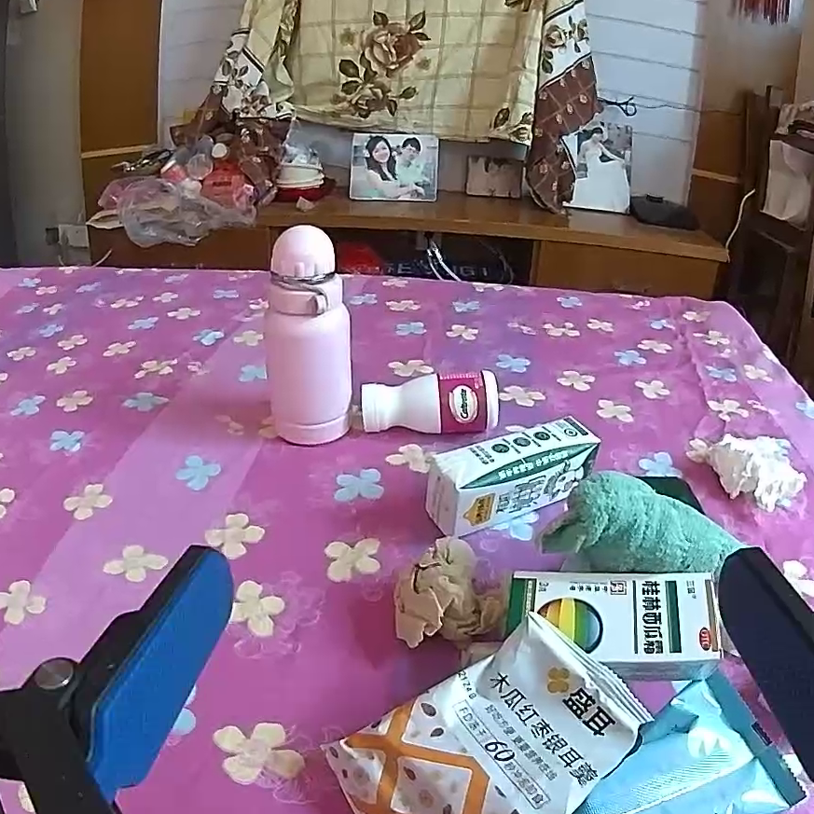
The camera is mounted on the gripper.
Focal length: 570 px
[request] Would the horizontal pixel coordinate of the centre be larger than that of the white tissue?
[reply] No
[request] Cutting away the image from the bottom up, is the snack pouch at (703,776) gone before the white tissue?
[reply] Yes
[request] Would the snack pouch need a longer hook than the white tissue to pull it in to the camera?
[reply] No
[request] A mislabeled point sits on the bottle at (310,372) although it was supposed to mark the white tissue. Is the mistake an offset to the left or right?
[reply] Left
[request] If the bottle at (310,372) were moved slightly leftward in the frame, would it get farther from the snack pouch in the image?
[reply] Yes
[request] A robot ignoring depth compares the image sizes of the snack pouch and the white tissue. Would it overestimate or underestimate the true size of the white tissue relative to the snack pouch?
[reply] Underestimate
